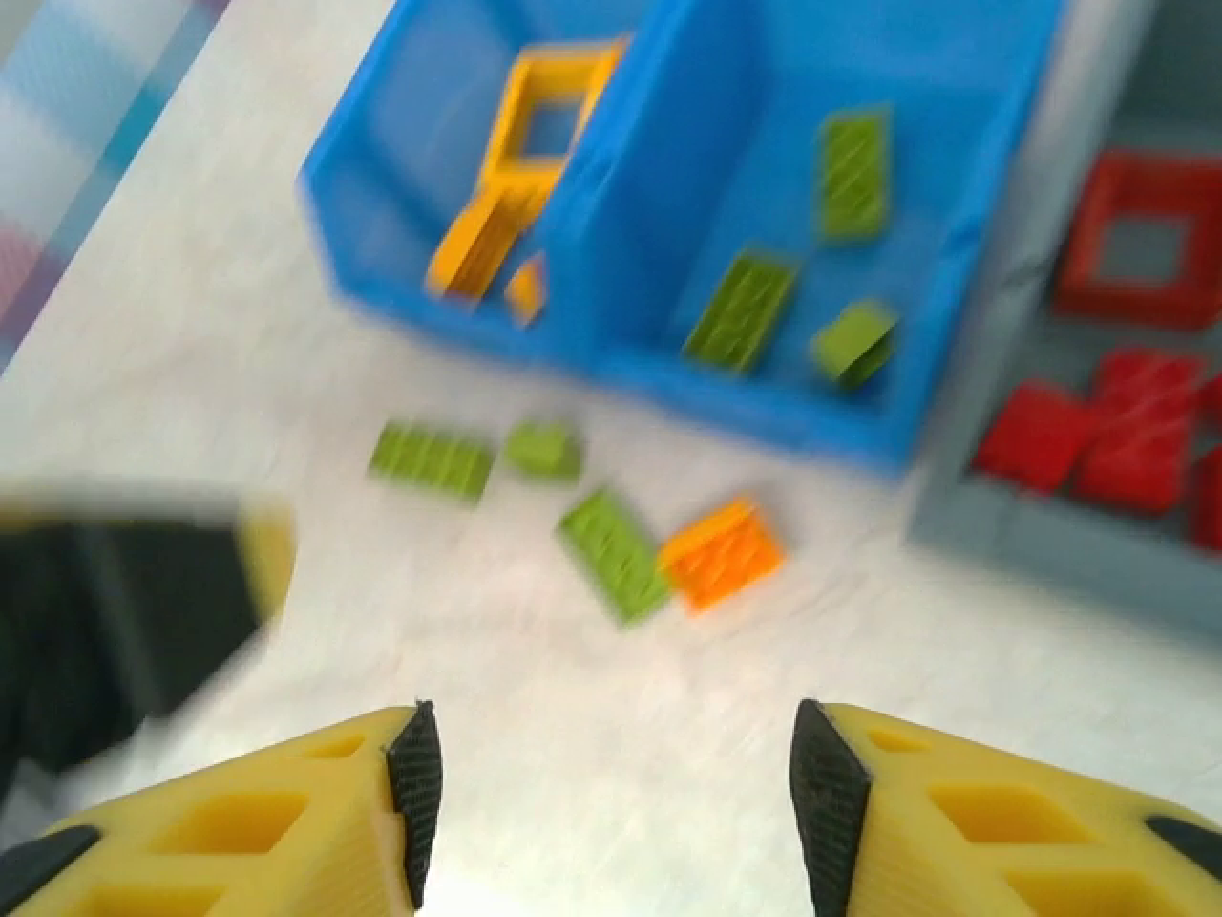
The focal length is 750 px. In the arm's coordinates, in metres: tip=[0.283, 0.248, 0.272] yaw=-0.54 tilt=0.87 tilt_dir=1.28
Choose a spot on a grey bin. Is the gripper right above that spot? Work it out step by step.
Grey bin: pixel (1070, 545)
Going straight down, the gripper lands at: (775, 751)
Gap right in the image ≈ 0.111 m
Gap up in the image ≈ 0.065 m
Image right, in the arm's axes = (cos(yaw), sin(yaw)) = (cos(-0.54), sin(-0.54)) = (0.858, -0.514)
Image up, in the arm's axes = (-sin(yaw), cos(yaw)) = (0.514, 0.858)
Move = gap right × image right + gap up × image up = 0.111 × (0.858, -0.514) + 0.065 × (0.514, 0.858) = (0.129, -0.001) m
New position = tip + move = (0.283, 0.248) + (0.129, -0.001) = (0.412, 0.247) m
Length of the move = √(0.129² + (-0.001)²) = 0.129 m
Lined up (within 0.02 m)? 0.129 ≥ 0.02, so no
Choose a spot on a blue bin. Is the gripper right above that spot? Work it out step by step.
Blue bin: pixel (764, 392)
Going straight down, the gripper lands at: (775, 751)
Gap right in the image ≈ 0.012 m
Gap up in the image ≈ 0.140 m
Image right, in the arm's axes = (cos(yaw), sin(yaw)) = (cos(-0.54), sin(-0.54)) = (0.858, -0.514)
Image up, in the arm's axes = (-sin(yaw), cos(yaw)) = (0.514, 0.858)
Move = gap right × image right + gap up × image up = 0.012 × (0.858, -0.514) + 0.140 × (0.514, 0.858) = (0.082, 0.114) m
New position = tip + move = (0.283, 0.248) + (0.082, 0.114) = (0.365, 0.362) m
Length of the move = √(0.082² + 0.114²) = 0.140 m
Lined up (within 0.02 m)? 0.140 ≥ 0.02, so no
